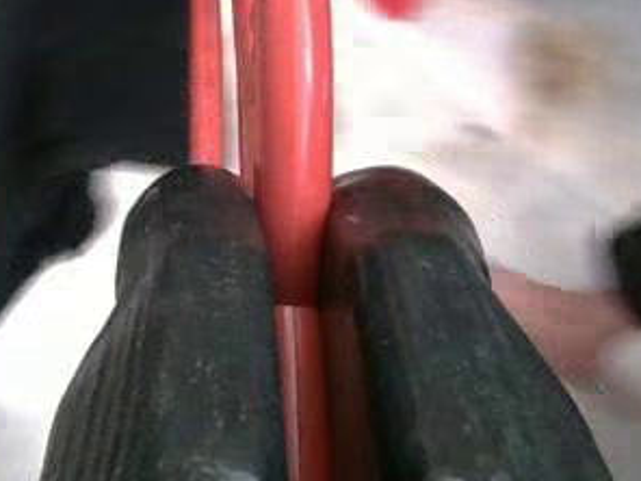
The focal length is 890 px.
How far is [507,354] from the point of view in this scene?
6.7 cm

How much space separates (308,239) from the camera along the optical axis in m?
0.089

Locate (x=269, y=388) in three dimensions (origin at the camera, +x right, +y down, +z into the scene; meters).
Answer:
(-0.004, 0.010, 0.063)

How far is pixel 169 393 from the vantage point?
6.0 centimetres

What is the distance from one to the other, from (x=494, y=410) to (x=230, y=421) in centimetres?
1.8

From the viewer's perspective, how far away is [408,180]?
8.6 centimetres

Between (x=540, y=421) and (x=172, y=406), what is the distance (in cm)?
2.5

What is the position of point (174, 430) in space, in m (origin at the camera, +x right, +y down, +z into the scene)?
(-0.010, 0.012, 0.058)

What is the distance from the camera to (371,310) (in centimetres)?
7.1

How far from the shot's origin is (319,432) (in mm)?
83

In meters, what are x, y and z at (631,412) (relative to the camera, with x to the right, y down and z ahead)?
(0.341, 0.187, 1.041)

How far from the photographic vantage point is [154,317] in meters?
0.066

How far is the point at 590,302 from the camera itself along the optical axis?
3.153ft

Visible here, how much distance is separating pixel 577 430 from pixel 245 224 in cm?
3.2

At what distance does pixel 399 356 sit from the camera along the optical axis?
6.6 cm
